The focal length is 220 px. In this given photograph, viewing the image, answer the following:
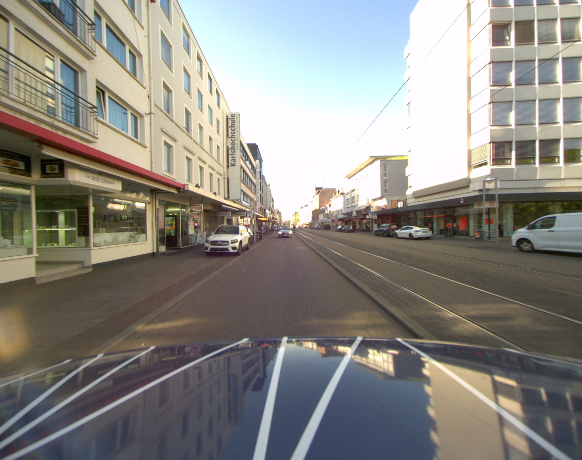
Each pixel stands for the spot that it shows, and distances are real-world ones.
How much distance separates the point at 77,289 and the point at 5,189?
2.94 meters

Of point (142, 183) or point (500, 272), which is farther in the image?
point (142, 183)

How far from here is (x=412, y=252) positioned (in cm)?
1214

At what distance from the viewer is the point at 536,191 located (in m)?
18.4

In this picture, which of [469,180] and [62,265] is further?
[469,180]

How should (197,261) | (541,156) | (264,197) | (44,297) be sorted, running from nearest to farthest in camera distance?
(44,297) < (197,261) < (541,156) < (264,197)

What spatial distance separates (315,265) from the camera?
353 inches

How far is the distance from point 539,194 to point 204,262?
23.6m

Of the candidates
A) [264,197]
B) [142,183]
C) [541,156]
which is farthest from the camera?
[264,197]

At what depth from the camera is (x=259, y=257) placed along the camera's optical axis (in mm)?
11914

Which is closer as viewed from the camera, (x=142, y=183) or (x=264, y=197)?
(x=142, y=183)

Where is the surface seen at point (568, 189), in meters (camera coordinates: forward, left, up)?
(18.21, -22.20, 3.26)

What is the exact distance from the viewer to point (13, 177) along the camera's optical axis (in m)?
5.05

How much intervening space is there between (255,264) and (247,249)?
497cm

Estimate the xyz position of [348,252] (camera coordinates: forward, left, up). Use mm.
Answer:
(12085, -3077, -1230)

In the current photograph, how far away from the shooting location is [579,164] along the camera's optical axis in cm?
1800

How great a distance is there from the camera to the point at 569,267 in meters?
8.59

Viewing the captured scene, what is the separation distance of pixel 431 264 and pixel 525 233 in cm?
761

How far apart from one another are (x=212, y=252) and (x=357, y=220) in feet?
149

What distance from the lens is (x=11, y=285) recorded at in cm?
520

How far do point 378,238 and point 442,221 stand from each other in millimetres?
6772

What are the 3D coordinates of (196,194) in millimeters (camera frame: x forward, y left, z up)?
(11784, 5143, 1920)

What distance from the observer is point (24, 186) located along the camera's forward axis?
529cm
